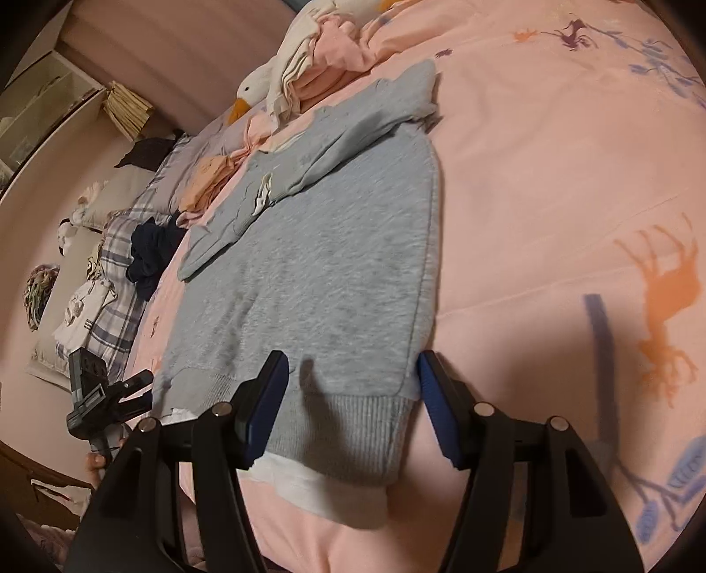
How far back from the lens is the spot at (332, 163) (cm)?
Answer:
24.7
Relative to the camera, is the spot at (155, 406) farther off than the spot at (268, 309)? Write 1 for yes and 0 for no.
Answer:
1
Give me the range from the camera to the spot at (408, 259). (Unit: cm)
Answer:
13.2
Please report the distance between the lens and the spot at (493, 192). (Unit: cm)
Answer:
13.0
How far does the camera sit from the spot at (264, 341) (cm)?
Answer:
17.8
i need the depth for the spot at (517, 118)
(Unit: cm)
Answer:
13.7
